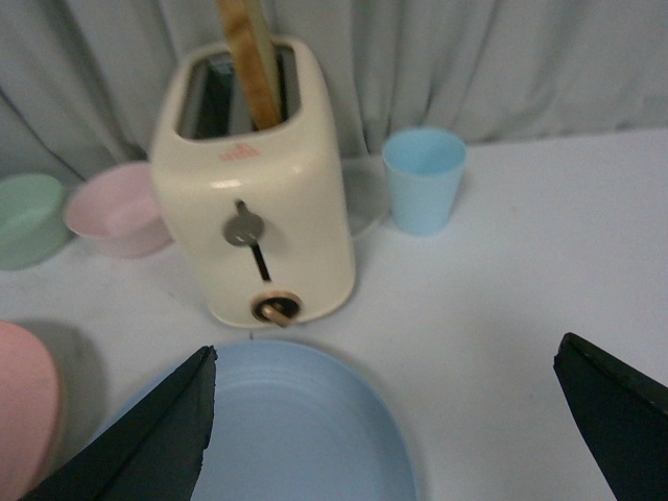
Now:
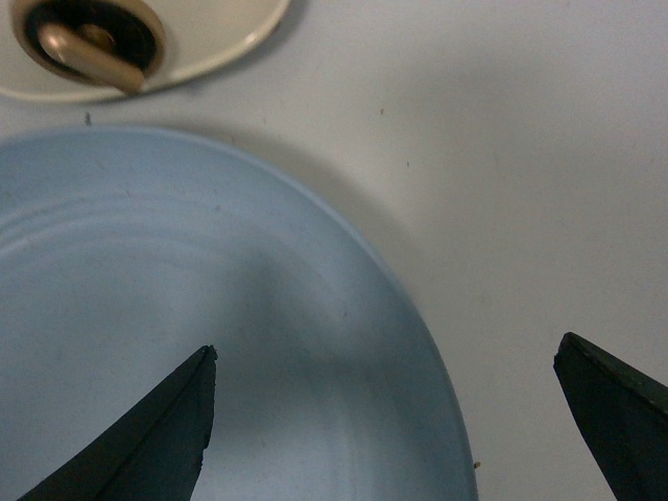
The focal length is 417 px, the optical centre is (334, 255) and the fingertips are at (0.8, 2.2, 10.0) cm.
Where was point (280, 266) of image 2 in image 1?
[338, 410]
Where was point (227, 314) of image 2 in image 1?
[311, 430]
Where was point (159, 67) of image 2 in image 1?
[295, 316]
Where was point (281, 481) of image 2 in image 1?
out of view
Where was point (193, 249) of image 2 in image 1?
[298, 398]
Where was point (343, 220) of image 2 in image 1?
[369, 388]
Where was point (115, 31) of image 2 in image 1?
[284, 305]
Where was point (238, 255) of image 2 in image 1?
[318, 402]
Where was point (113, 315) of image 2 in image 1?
[257, 427]
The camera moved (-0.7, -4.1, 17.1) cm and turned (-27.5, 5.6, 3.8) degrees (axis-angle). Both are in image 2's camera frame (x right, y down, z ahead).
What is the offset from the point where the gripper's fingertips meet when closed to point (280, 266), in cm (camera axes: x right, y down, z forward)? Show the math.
In image 1: (338, 410)
Lens distortion: small
Corrected for the turn = (338, 410) rotated by (27.5, -5.6, -3.8) degrees = (301, 204)
Parallax in y = 204 - 266 = -62 px
Pixels from centre = 204 - 255 = -51 px
Depth = (focal length * move down - pixels from centre * move ahead) / parallax = (417 * (-4.1) - (-51) * 17.1) / (-62) = (-1709.7 - (-872.1)) / (-62) = -837.6 / (-62) = 13.5 cm
Right of the camera = (x - centre x) * depth / focal length = (280 - 334) * 13.5 / 417 = -1.7 cm
Down from the camera = (y - centre y) * depth / focal length = (266 - 255) * 13.5 / 417 = 0.4 cm
Offset = (right, down, depth) - fingertips = (-1.7, 0.4, 13.5) - (0.8, 2.2, 10.0) = (-2.5, -1.8, 3.5) cm
Between the fingers? no
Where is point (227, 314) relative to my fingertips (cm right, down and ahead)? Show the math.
In image 1: (311, 430)
Lens distortion: small
Corrected for the turn = (311, 430) rotated by (27.5, -5.6, -3.8) degrees = (277, 223)
Parallax in y = 223 - 314 = -91 px
Pixels from centre = 223 - 255 = -32 px
Depth = (focal length * move down - pixels from centre * move ahead) / parallax = (417 * (-4.1) - (-32) * 17.1) / (-91) = (-1709.7 - (-547.2)) / (-91) = -1162.5 / (-91) = 12.8 cm
Right of the camera = (x - centre x) * depth / focal length = (227 - 334) * 12.8 / 417 = -3.3 cm
Down from the camera = (y - centre y) * depth / focal length = (314 - 255) * 12.8 / 417 = 1.8 cm
Offset = (right, down, depth) - fingertips = (-3.3, 1.8, 12.8) - (0.8, 2.2, 10.0) = (-4.1, -0.4, 2.8) cm
Between the fingers? no
